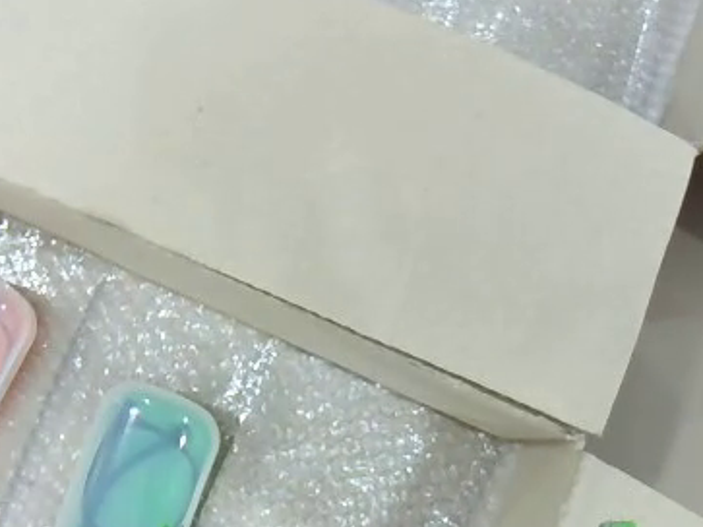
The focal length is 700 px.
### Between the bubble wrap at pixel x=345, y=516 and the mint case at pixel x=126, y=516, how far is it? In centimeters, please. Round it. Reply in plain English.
approx 11 cm

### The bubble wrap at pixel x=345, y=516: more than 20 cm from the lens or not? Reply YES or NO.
YES.

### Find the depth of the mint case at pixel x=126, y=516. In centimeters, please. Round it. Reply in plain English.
It's roughly 31 cm from the lens.

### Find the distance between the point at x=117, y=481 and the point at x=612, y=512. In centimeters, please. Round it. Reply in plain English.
Around 22 cm, point to point.

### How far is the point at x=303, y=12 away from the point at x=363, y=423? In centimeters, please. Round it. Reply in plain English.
I'd say 19 cm.

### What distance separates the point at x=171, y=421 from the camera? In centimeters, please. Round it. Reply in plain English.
That's 32 cm.

